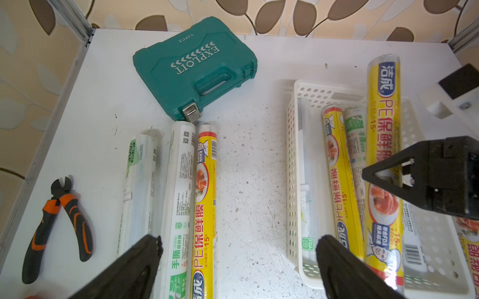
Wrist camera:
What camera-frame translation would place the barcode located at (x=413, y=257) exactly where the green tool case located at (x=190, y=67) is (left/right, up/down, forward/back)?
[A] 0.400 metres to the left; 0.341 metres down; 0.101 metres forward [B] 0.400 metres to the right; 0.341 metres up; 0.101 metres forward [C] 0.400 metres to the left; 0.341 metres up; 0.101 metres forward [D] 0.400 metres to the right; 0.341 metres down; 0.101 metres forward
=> [C]
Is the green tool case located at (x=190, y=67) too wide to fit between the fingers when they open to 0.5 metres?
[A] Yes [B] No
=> [B]
